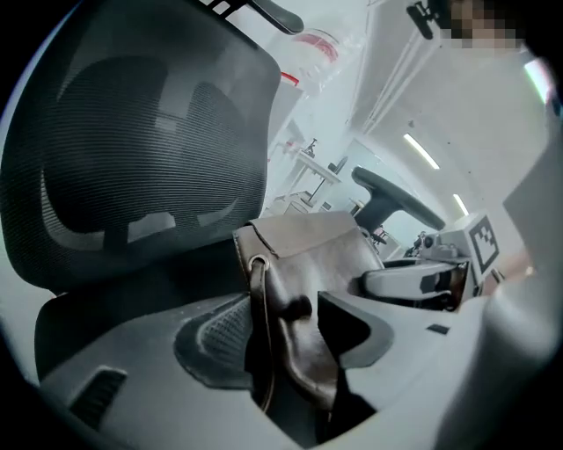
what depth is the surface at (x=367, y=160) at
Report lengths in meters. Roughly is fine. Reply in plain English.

The surface at (x=367, y=160) is at a depth of 3.4 m.

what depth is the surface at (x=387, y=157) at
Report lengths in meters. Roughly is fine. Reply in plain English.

The surface at (x=387, y=157) is at a depth of 3.2 m.

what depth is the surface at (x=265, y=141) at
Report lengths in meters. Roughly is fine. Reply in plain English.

The surface at (x=265, y=141) is at a depth of 0.3 m.

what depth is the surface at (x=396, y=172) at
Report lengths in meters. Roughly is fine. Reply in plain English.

The surface at (x=396, y=172) is at a depth of 3.2 m.

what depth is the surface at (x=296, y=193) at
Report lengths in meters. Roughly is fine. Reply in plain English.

The surface at (x=296, y=193) is at a depth of 3.3 m.

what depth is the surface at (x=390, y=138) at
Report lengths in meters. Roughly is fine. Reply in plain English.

The surface at (x=390, y=138) is at a depth of 2.9 m.

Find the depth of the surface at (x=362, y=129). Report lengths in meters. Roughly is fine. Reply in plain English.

The distance between the lens and the surface at (x=362, y=129) is 3.1 m.

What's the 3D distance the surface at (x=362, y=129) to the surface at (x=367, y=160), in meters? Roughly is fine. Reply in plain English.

The surface at (x=362, y=129) and the surface at (x=367, y=160) sit about 0.9 m from each other.

